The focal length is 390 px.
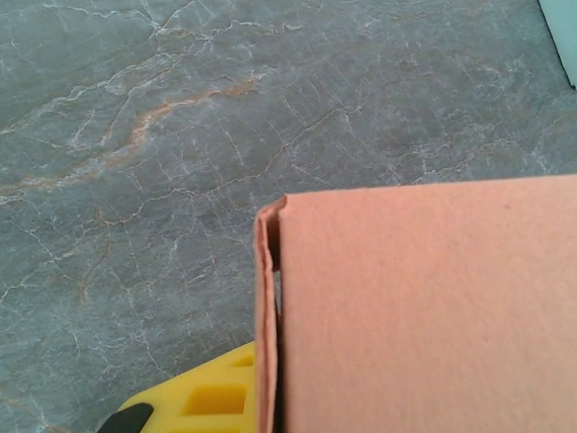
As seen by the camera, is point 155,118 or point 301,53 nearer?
point 155,118

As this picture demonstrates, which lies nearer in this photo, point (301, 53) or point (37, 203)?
point (37, 203)

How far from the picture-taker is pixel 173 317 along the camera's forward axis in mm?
184

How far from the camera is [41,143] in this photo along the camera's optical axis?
0.183m

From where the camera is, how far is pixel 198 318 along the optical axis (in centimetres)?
18.8

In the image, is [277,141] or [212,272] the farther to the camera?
[277,141]

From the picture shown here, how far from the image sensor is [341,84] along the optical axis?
0.259 m

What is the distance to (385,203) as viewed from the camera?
0.061 metres

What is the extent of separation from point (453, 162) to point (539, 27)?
0.658 feet

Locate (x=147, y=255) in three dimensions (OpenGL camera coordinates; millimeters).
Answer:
(-68, -19, -188)

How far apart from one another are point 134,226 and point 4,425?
94 millimetres

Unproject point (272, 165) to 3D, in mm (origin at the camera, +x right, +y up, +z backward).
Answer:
(-9, 29, -225)

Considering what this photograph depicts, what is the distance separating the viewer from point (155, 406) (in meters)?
0.062

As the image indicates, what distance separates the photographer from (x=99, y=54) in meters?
0.205

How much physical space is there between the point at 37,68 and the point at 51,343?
5.27 inches

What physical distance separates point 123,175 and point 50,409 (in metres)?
0.108

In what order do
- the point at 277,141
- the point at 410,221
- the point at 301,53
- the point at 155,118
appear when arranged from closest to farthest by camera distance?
the point at 410,221, the point at 155,118, the point at 277,141, the point at 301,53

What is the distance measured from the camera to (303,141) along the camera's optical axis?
0.237 metres

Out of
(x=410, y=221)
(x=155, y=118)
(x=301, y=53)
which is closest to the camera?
(x=410, y=221)

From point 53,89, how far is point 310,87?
0.145 m

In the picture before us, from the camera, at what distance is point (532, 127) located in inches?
12.59

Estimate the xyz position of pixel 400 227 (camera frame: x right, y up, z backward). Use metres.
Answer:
(0.017, -0.002, -0.059)

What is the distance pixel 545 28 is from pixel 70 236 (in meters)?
0.434
